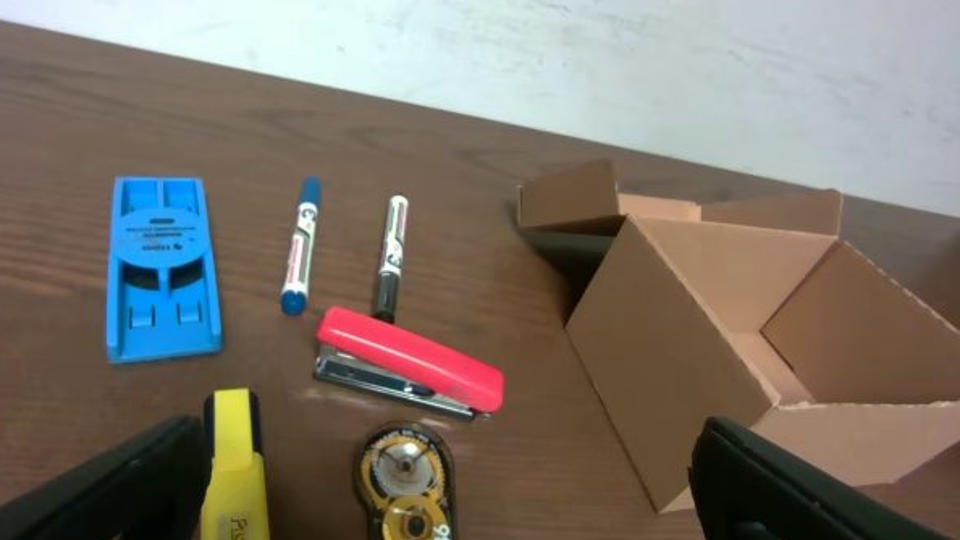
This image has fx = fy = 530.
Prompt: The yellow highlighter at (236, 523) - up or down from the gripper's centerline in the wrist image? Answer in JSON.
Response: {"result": "down"}

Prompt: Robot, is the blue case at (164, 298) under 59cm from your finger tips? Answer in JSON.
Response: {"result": true}

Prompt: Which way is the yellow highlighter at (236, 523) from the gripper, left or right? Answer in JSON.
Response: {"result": "left"}

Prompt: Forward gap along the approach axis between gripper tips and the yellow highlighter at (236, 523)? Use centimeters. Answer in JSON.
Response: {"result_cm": 6.8}

